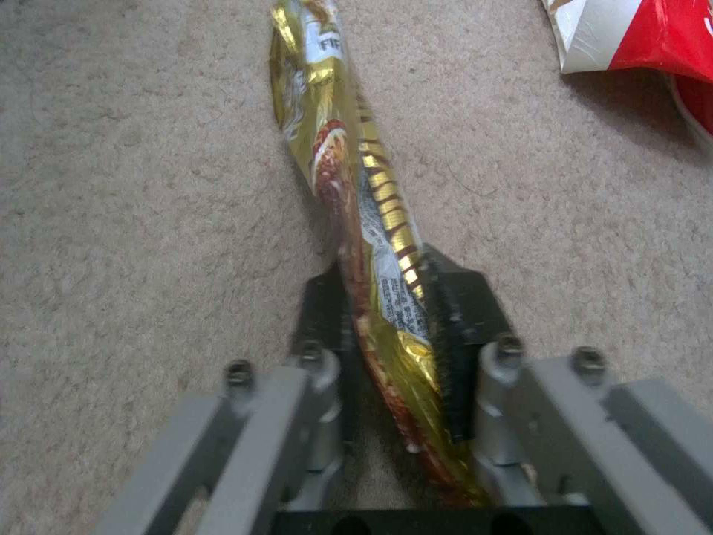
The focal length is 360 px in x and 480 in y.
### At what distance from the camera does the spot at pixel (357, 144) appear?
12.1 cm

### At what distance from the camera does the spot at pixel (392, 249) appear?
11.2 cm

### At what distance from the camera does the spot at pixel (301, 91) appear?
12.4 cm

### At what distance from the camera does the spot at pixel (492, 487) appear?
8.9 cm

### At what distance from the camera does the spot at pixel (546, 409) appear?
7.1 cm

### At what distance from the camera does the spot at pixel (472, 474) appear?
9.7 cm

